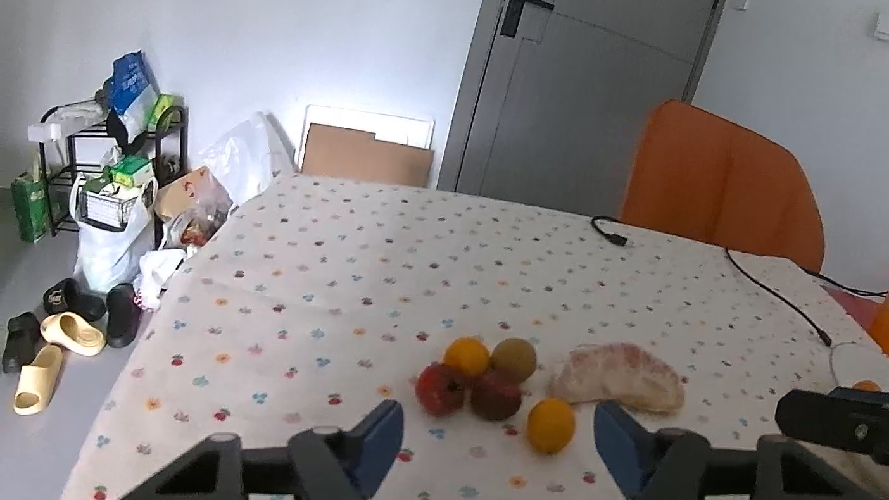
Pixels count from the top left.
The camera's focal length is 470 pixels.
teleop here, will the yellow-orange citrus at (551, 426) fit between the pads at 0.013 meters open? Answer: No
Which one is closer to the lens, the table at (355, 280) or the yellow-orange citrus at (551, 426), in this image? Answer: The yellow-orange citrus is the nearer one.
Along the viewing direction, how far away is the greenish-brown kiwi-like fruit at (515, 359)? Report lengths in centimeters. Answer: Estimated at 25.2 centimeters.
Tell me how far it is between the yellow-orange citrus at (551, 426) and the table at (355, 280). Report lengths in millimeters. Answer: My estimate is 166 millimeters.
